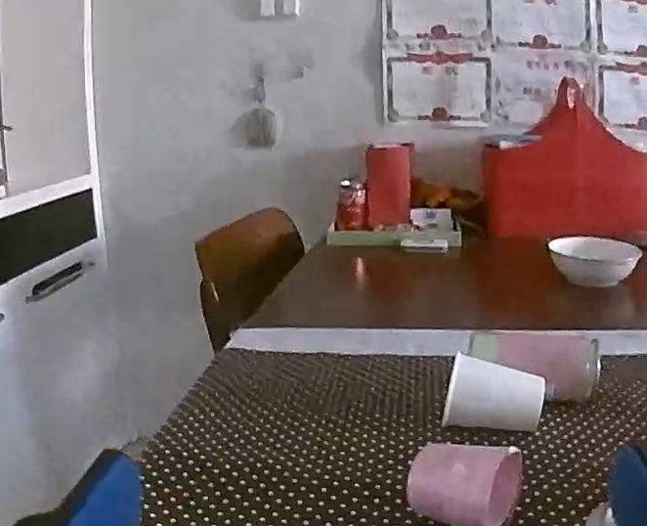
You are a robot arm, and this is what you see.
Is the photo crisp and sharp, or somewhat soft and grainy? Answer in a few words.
Somewhat soft and grainy
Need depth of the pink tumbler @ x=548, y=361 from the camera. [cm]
approx. 56.3 cm
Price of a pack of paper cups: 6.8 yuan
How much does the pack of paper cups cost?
The pack of paper cups costs 6.8 yuan.
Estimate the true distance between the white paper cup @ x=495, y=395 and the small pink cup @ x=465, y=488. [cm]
approx. 15.2 cm
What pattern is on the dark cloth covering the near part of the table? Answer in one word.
Dots
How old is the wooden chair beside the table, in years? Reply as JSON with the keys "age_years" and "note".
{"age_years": null, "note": "The chair's age can't be told from the photo."}
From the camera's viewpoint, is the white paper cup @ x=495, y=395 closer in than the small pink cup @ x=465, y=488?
no
